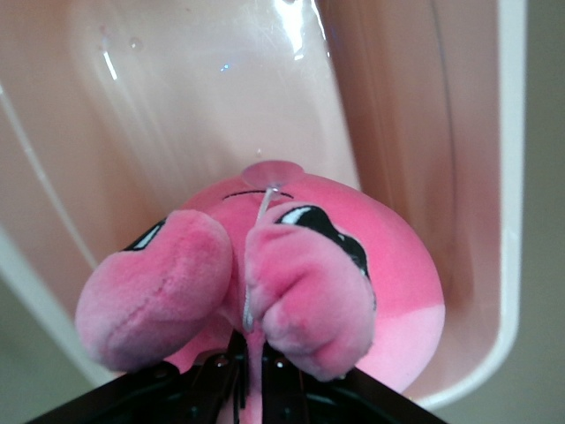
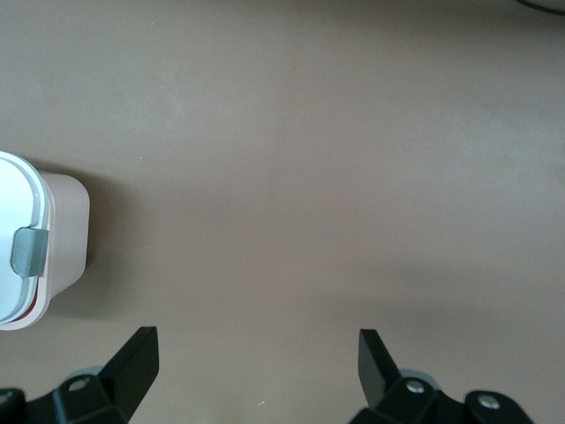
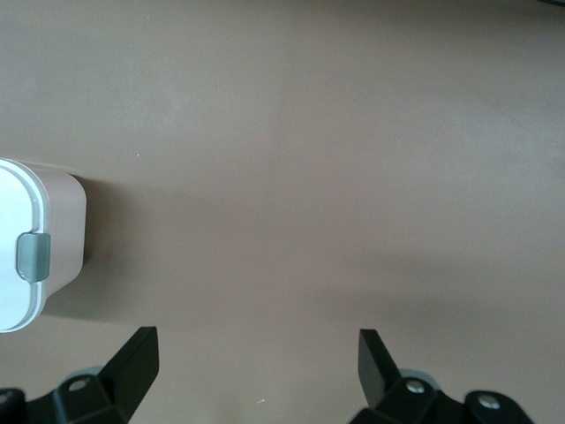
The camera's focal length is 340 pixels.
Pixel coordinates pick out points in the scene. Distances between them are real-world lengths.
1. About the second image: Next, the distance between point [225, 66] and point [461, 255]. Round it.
It's about 52 centimetres.
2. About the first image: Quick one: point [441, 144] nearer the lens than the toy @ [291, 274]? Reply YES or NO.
NO
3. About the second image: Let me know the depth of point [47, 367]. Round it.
Depth: 64 centimetres.
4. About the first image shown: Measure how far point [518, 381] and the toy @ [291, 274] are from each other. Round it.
Around 55 centimetres.
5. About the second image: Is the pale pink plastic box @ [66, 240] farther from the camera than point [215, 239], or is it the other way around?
Looks like point [215, 239].
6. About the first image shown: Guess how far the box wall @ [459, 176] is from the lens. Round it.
I'd say 24 centimetres.
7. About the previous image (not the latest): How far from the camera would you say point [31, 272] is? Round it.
Approximately 45 centimetres.
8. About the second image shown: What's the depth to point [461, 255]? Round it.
Depth: 60 centimetres.
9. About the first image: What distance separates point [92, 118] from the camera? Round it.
Somewhere near 26 centimetres.
